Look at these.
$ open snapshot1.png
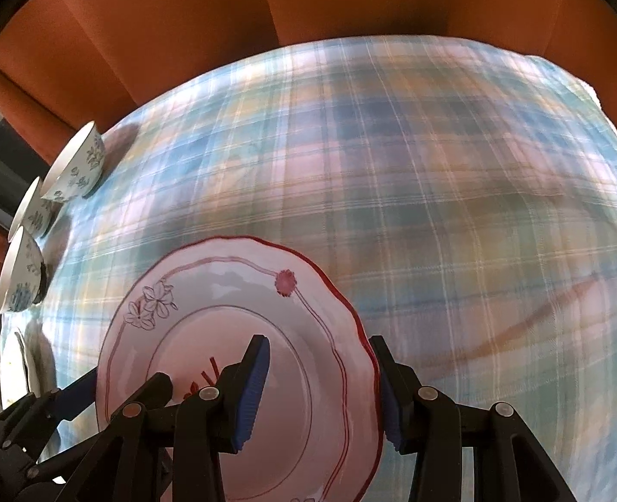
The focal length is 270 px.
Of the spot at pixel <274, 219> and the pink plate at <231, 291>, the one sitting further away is the spot at pixel <274, 219>.
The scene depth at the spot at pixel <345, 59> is 254 mm.
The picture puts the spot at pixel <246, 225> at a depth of 180 mm.
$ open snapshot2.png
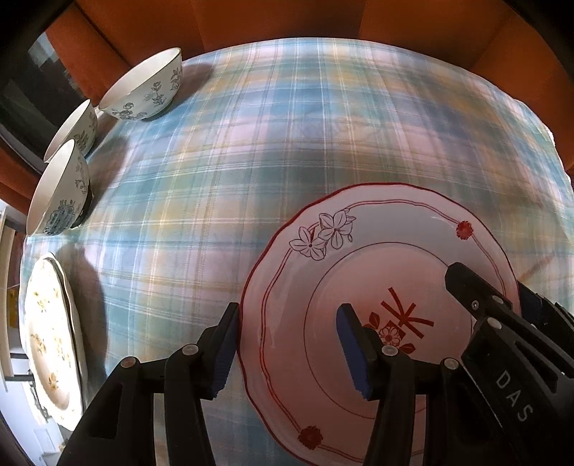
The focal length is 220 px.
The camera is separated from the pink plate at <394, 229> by 131 mm.
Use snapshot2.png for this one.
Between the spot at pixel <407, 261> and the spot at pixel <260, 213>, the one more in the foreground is the spot at pixel <407, 261>.
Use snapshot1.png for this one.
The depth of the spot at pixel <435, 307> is 129 mm.
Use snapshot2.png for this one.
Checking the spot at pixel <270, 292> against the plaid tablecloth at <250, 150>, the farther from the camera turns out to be the plaid tablecloth at <250, 150>.
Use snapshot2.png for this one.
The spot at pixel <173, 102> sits 221 mm from the camera.
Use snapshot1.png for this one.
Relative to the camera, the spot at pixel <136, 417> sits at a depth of 57 mm.
